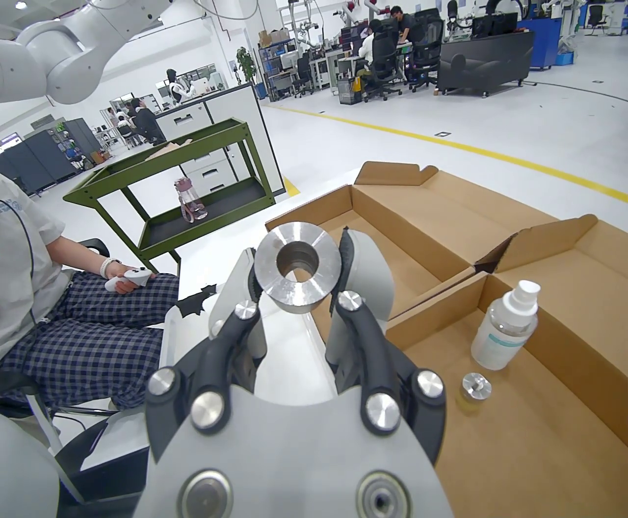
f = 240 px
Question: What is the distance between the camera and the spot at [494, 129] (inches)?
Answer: 79.9 in.

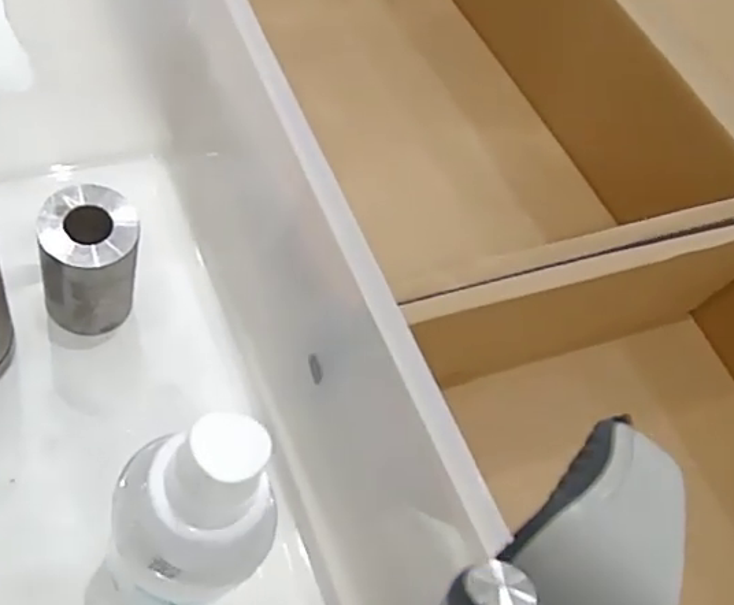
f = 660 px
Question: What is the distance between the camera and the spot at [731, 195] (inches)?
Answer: 13.5 in.

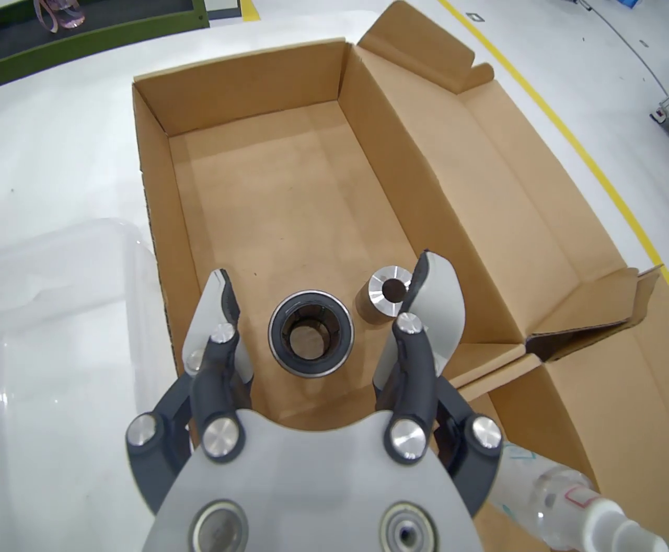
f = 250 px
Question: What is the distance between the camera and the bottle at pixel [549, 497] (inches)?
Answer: 4.1 in.

